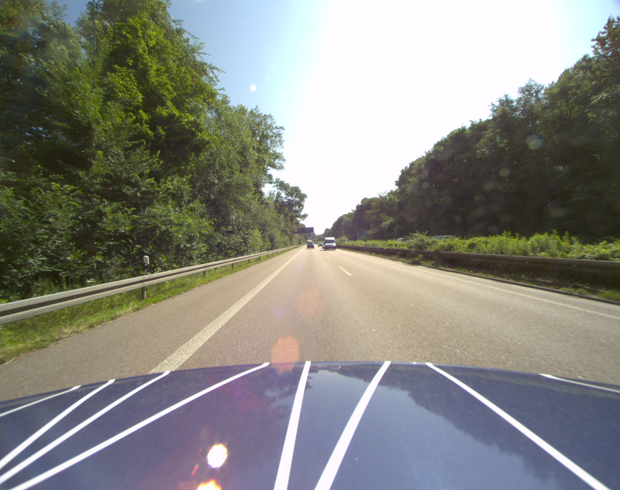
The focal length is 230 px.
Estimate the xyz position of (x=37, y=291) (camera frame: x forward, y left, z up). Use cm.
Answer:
(533, 624, -107)

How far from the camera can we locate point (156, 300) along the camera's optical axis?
24.3ft

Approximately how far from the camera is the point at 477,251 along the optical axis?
34.4ft

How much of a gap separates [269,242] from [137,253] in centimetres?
2477

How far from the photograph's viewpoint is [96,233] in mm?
6907

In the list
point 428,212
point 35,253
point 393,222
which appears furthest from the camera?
point 393,222

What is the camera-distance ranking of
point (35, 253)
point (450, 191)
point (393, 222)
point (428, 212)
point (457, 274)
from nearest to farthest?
point (35, 253) → point (457, 274) → point (450, 191) → point (428, 212) → point (393, 222)

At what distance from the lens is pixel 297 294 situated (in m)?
7.63

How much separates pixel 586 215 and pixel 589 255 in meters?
20.7

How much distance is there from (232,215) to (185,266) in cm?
487

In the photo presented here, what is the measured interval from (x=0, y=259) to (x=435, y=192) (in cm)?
4651

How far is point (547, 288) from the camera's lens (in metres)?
6.76

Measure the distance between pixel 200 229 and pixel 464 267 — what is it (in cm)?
1216

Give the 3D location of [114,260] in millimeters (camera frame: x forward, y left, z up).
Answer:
(7391, 6213, -479)

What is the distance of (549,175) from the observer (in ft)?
81.8

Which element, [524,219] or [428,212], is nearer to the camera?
[524,219]

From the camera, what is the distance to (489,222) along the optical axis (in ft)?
108

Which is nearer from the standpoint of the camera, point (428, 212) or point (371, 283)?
point (371, 283)

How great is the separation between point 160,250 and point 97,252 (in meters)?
2.31

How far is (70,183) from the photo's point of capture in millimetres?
7173

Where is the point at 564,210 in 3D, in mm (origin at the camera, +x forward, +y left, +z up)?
(21988, -23587, 3218)

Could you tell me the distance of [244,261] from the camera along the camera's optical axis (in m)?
16.7

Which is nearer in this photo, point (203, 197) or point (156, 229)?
point (156, 229)
